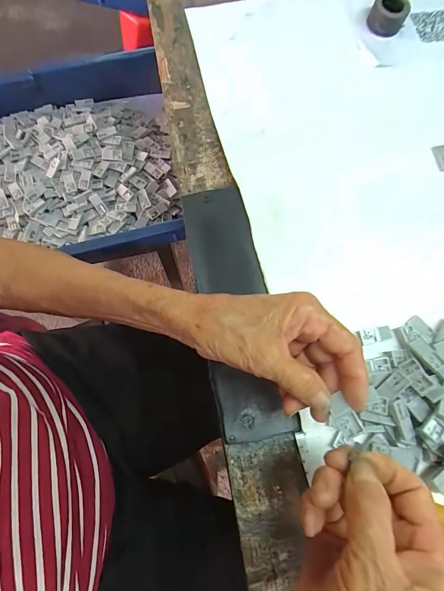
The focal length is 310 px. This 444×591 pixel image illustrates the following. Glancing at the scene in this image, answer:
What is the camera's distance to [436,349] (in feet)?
0.843

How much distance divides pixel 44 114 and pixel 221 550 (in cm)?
72.6

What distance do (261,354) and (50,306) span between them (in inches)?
6.87

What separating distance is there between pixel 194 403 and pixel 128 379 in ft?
0.270

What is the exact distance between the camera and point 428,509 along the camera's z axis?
0.167 metres

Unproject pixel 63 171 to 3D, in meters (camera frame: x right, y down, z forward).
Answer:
(-0.226, -0.176, 0.446)

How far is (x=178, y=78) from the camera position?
0.329 metres

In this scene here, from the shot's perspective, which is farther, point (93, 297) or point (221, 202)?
point (221, 202)

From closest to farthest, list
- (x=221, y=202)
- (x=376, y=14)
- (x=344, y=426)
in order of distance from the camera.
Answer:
(x=344, y=426)
(x=221, y=202)
(x=376, y=14)

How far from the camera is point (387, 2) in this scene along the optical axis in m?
0.340

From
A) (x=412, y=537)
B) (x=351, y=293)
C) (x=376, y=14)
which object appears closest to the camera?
(x=412, y=537)

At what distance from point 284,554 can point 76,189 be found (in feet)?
1.542

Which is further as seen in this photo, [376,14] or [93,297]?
[376,14]

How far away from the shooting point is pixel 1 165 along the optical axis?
17.76 inches

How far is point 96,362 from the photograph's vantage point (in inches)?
13.05

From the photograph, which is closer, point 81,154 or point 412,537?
point 412,537

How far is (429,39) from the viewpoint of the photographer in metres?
0.359

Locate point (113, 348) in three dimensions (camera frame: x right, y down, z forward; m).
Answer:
(-0.121, 0.059, 0.344)

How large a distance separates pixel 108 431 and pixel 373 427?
255 millimetres

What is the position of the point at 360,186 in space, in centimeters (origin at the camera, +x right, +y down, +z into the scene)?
(18.9, -14.9, 43.8)

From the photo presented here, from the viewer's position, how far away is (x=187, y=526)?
0.487 m

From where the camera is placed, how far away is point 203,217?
299 mm

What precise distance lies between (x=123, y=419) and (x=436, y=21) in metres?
0.560
